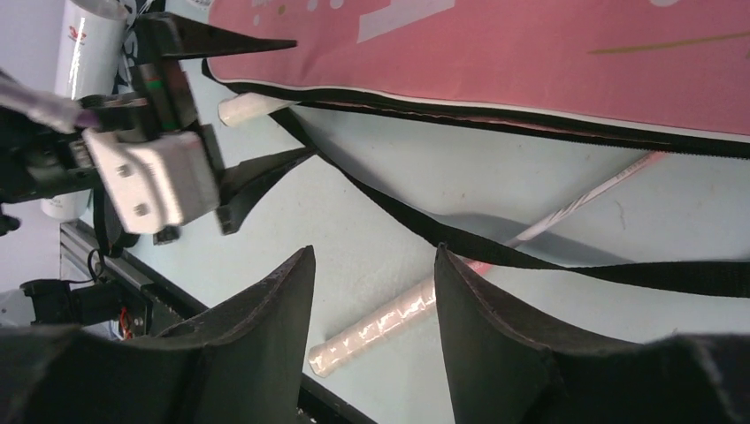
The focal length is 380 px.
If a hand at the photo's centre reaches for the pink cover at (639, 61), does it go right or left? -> right
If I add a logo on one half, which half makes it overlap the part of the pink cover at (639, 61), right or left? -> right
